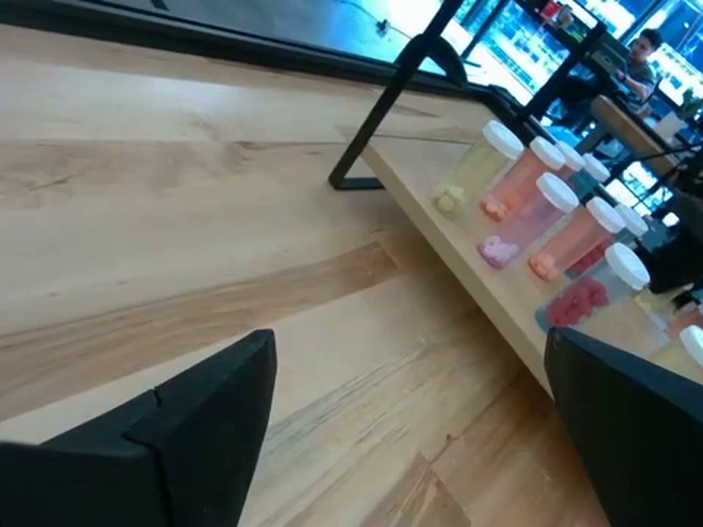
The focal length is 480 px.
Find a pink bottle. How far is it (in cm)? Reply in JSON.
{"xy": [549, 202], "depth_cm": 26.9}
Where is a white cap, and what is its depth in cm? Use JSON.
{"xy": [629, 268], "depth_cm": 25.0}
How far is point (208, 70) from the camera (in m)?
0.347
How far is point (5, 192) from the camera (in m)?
0.198
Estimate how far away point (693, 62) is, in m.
3.042
